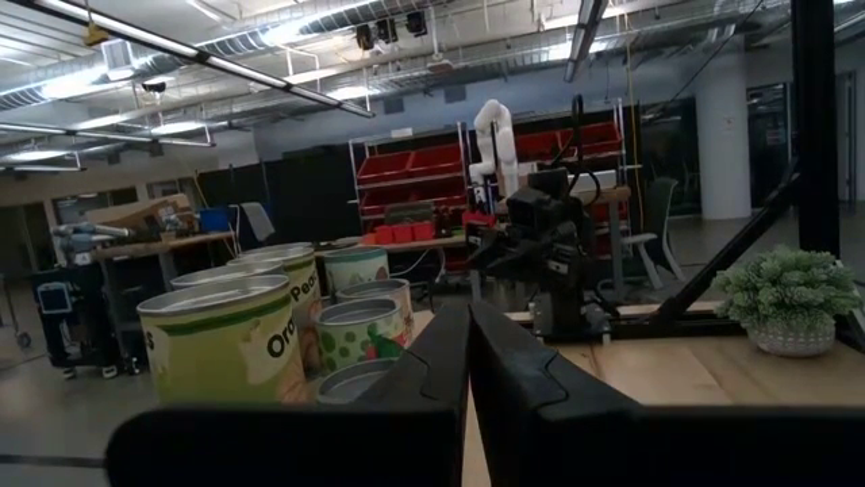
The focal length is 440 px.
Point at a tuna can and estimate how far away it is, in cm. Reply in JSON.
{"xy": [356, 264], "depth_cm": 40.6}
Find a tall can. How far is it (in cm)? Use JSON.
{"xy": [295, 257], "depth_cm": 31.6}
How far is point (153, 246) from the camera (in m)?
3.41
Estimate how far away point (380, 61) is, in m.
5.10
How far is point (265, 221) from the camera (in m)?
4.13
